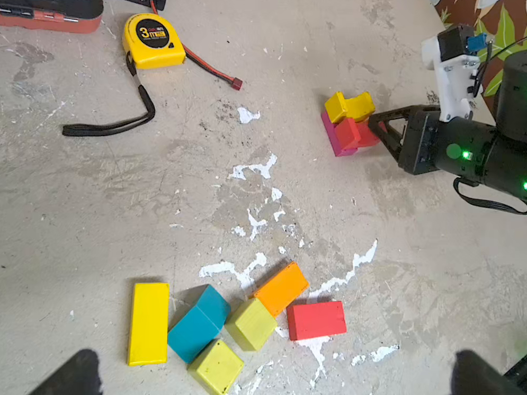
<question>For someone facing the lens head-on, which arm, right or left, would have to reach across their body to touch the yellow brick at (x=148, y=332)?</question>
<answer>left</answer>
<question>If the yellow brick at (x=148, y=332) is struck on the side facing toward the orange brick at (x=289, y=284), which way does it get knocked from the camera's view, left or right?</question>
<answer>left</answer>
<question>After the teal block at (x=194, y=332) and the orange brick at (x=289, y=284) trade places, the teal block at (x=194, y=332) ends up on which side of where it started in the image, left or right?</question>
<answer>right</answer>
